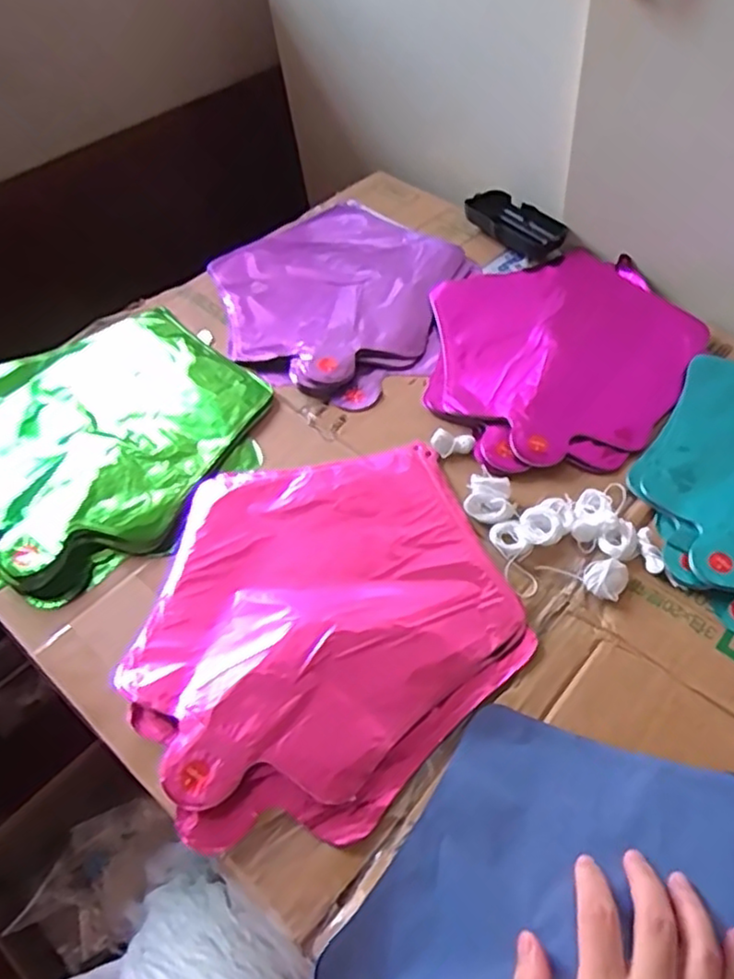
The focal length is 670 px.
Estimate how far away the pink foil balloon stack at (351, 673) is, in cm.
42.7
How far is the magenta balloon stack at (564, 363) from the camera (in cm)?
57.3
